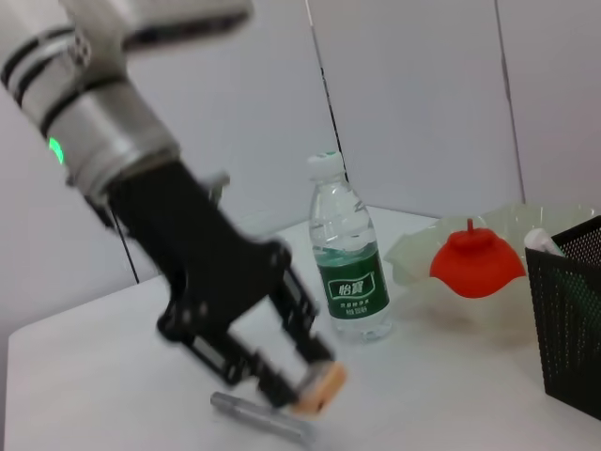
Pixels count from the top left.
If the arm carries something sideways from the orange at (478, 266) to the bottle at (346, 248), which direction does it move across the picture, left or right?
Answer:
Left
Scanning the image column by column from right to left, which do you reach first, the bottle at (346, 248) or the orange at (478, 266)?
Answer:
The orange
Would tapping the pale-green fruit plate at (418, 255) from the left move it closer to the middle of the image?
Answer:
No
